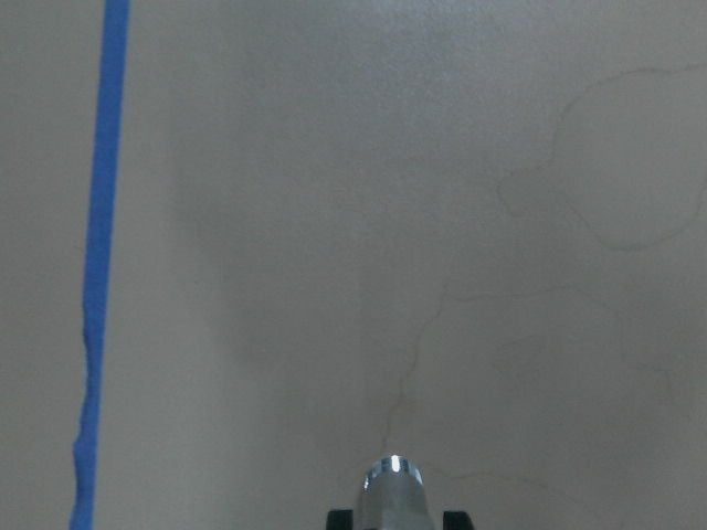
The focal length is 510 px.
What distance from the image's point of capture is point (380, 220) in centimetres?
19.9

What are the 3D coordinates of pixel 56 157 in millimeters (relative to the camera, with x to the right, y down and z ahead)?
(-117, -42, 200)

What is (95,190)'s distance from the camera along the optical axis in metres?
0.20

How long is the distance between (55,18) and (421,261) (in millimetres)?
172

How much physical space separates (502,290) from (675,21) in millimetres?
123

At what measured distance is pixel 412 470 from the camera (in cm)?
20.0

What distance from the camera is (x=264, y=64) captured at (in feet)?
0.65

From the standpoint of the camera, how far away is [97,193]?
200 millimetres

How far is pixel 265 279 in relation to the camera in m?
0.20

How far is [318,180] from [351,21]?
0.206 feet

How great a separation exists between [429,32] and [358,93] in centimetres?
3.6

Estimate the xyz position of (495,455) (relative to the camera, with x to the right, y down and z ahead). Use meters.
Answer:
(0.056, 0.076, 0.200)

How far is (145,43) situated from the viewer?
199 millimetres

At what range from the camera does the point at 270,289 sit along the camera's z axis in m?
0.20

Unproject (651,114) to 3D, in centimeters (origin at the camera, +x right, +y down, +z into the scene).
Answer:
(11.5, -5.8, 19.6)

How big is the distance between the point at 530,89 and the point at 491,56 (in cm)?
2.0

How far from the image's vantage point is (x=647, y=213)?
19.7cm

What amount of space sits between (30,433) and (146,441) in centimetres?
4.7
